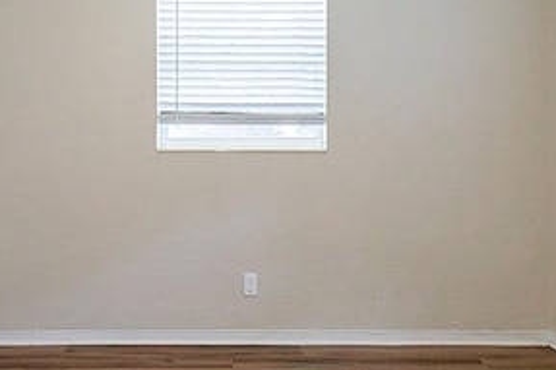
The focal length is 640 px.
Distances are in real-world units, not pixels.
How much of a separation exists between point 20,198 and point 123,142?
642 mm

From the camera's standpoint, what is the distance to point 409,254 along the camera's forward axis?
3.63m

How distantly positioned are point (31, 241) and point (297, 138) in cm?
157

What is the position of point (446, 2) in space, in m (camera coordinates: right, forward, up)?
(0.92, 3.51, 1.00)

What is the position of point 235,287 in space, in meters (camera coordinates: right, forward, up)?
(-0.24, 3.59, -0.55)

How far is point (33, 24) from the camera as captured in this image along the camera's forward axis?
3362 mm

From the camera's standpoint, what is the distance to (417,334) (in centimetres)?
368

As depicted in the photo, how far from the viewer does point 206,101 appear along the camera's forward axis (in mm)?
3526

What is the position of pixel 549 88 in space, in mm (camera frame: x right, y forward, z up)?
(1481, 3615, 544)

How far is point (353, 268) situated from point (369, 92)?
0.97 meters

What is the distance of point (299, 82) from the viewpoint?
3549 millimetres

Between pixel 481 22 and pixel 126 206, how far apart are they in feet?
7.19

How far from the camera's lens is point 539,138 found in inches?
143

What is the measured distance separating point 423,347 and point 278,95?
1.57 m

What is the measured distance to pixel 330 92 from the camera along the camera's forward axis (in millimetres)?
3525

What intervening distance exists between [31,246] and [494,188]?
2.55 meters

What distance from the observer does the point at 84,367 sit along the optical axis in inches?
128
